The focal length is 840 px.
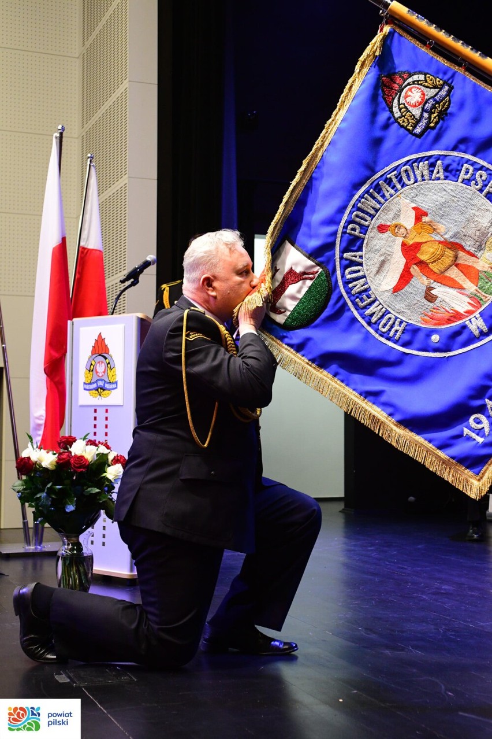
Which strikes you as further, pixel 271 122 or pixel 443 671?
pixel 271 122

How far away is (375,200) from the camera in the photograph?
6.82 ft

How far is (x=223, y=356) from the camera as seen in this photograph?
2.11 m

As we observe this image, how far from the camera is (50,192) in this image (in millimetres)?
4598

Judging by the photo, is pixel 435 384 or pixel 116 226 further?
pixel 116 226

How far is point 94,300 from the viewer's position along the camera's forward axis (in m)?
4.65

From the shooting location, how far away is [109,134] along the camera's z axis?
19.0 ft

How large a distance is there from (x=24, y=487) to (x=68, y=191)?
158 inches

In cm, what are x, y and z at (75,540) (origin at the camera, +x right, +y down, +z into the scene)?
(-59, 59, 290)

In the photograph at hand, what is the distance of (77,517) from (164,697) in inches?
38.2

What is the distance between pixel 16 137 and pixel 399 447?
5063 millimetres

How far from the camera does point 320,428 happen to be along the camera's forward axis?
820cm

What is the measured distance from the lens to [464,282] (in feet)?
6.46

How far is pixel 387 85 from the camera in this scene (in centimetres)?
212

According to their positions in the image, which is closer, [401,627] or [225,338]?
[225,338]

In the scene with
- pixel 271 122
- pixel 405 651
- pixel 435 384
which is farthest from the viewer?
pixel 271 122

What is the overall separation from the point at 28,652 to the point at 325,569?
2.17 metres

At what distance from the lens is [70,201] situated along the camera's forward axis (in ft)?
21.0

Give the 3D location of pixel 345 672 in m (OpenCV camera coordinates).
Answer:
(0.27, 0.82, 2.27)

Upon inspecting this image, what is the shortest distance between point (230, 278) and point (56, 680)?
112 centimetres

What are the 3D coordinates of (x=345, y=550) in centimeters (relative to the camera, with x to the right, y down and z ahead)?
(58, 106, 494)

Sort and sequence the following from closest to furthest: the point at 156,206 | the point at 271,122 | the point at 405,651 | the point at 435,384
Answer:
the point at 435,384, the point at 405,651, the point at 156,206, the point at 271,122

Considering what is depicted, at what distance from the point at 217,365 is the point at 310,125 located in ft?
18.4
